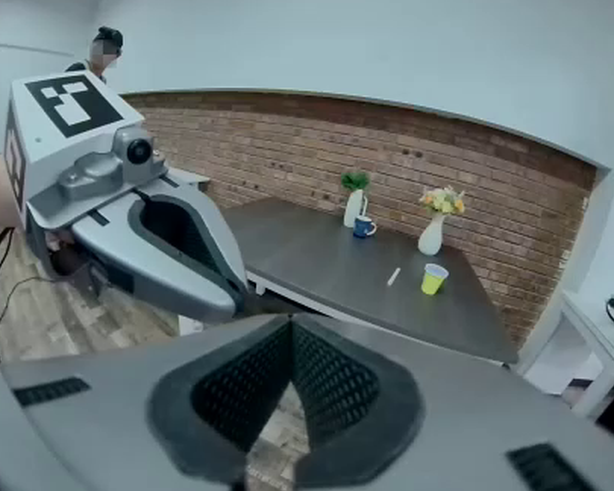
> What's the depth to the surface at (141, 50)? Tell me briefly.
About 1421 mm.
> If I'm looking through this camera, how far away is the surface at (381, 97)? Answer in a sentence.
That's 957 mm.
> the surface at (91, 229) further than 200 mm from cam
no
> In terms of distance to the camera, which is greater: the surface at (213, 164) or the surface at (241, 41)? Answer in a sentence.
The surface at (213, 164) is further away.
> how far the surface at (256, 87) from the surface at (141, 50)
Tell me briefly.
Around 1637 mm, point to point.
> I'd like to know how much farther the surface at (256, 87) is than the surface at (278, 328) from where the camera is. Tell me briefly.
About 1063 mm further away.
